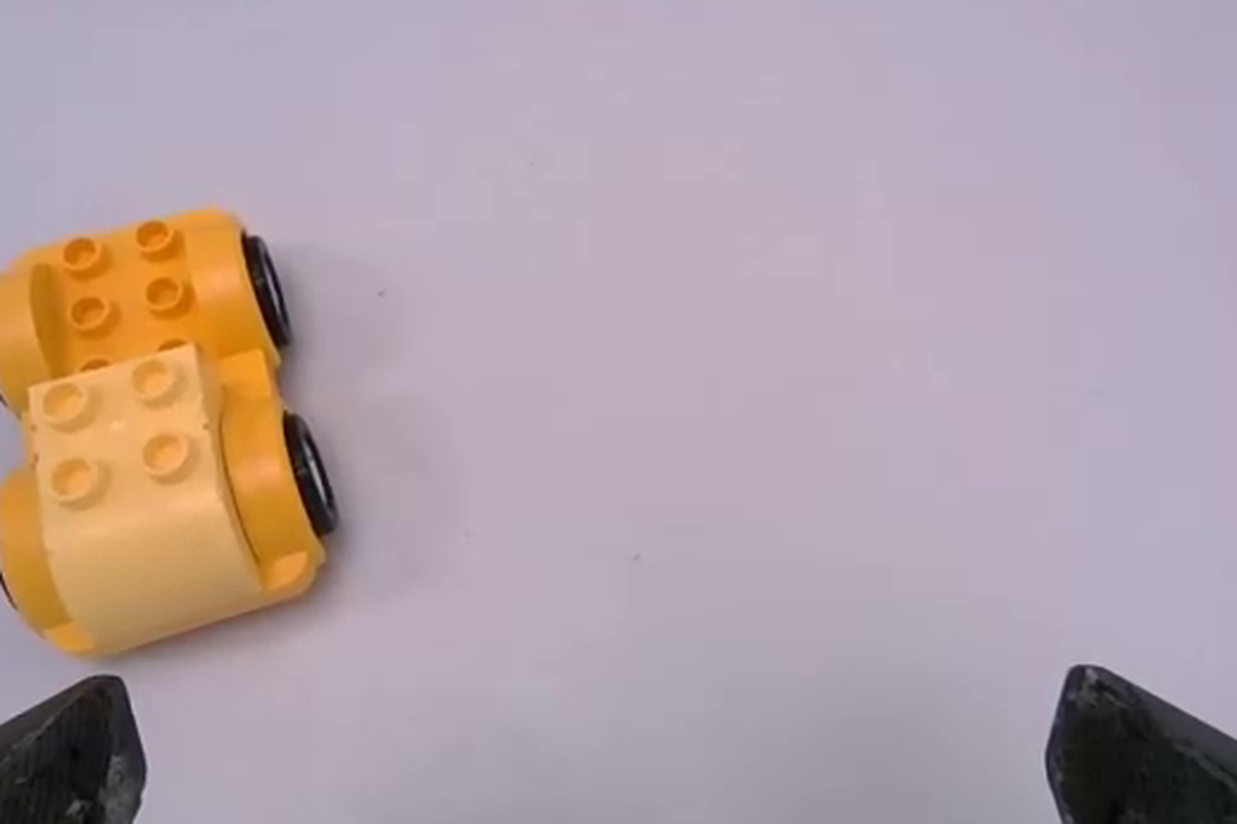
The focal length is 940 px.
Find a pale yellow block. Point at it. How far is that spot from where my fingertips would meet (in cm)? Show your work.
Where the fingertips would meet: pixel (598, 725), depth ≈ 9.5 cm
Pale yellow block: pixel (151, 560), depth ≈ 16.8 cm
Ahead = object depth − fingertip depth = 16.8 − 9.5 = 7.3 cm
Right of the fingertips ≈ -8.0 cm
Down from the fingertips ≈ -0.3 cm
Total distance = √(ahead² + right² + down²) = √(7.3² + (-8.0)² + (-0.3)²) = 10.8 cm
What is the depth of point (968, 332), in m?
0.237
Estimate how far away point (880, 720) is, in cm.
19.5
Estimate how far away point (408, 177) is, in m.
0.250
